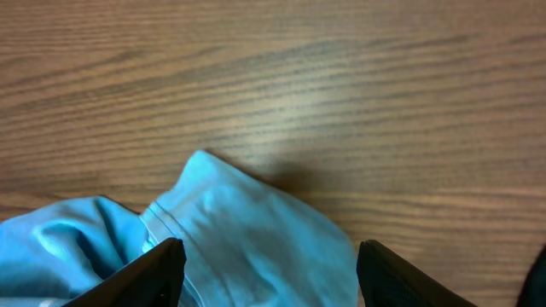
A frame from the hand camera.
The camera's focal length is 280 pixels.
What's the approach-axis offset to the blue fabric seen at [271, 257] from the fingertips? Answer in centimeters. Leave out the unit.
5.8

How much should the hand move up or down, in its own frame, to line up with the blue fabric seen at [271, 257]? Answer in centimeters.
6.0 down

